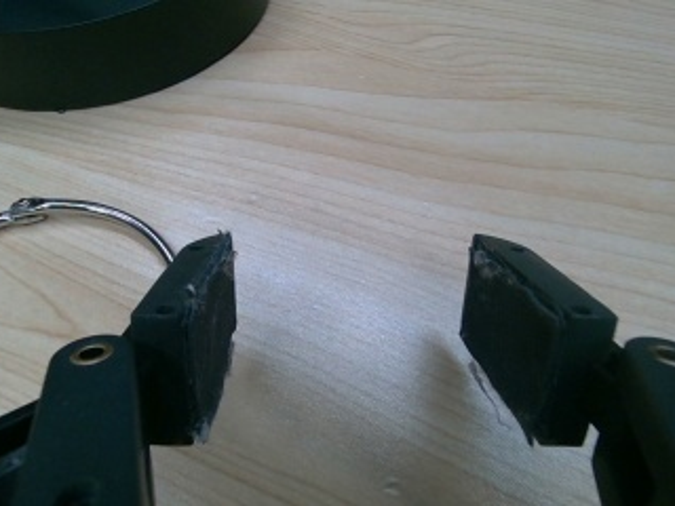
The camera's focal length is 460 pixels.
Q1. Work out how far point (290, 317) is from the camera's viewpoint.
A1. Depth: 12.1 cm.

Q2. I'm trying to tell which is farther from the camera, point (616, 289) or point (657, 22).
A2. Point (657, 22) sits farther back.

Q3. Judge whether point (612, 277) lies more than 20 cm away from the camera. (yes/no)
A3. no

Q4. please estimate depth for point (81, 281)
A4. Roughly 12.4 cm from the viewpoint.

Q5. Tell me: point (610, 41) or point (81, 321), which is nearer the camera?
A5. Should be point (81, 321).

Q6. Calculate the distance from point (290, 317) to point (612, 277).
A6. approx 9.1 cm

